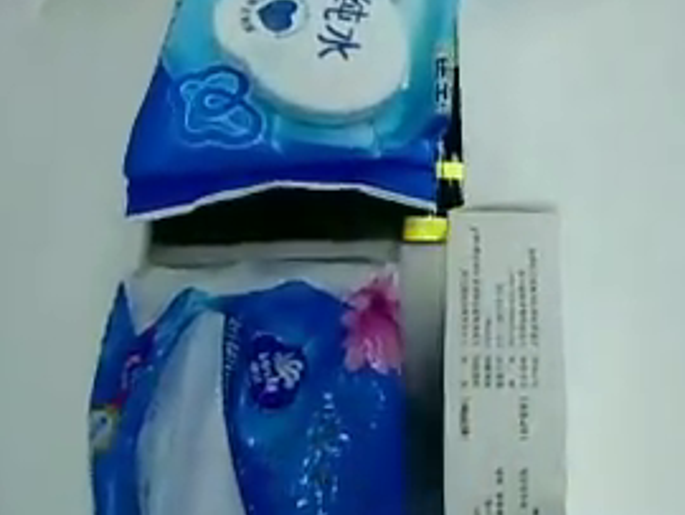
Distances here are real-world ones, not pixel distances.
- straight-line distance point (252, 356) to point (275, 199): 8.7 centimeters.
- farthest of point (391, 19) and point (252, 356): Point (391, 19).
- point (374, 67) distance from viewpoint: 17.2 centimeters.
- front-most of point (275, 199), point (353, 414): Point (353, 414).
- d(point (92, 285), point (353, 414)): 13.3 centimeters.
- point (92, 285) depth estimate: 20.4 centimeters.
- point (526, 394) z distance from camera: 11.2 centimeters.
